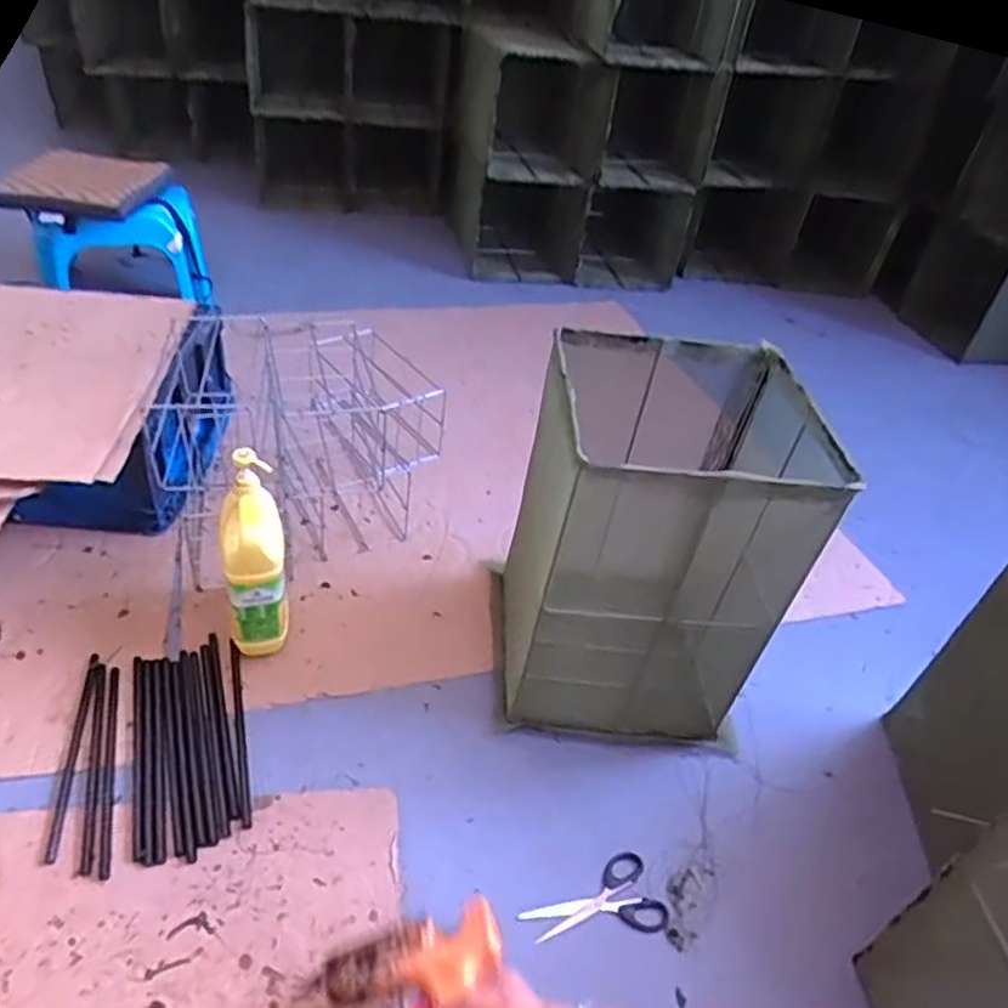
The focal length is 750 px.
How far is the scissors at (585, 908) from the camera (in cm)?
76.9
